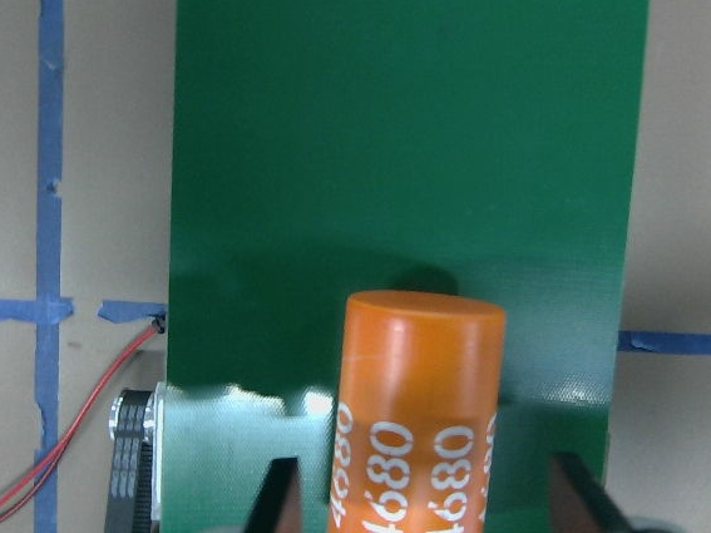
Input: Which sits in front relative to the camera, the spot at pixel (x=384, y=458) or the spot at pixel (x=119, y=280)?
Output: The spot at pixel (x=384, y=458).
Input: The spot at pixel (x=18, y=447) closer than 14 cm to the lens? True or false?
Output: False.
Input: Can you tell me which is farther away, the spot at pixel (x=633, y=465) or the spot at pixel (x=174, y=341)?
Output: The spot at pixel (x=633, y=465).
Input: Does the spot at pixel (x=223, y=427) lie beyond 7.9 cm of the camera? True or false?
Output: True.
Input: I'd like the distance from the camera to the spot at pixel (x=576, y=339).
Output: 18.8 cm.
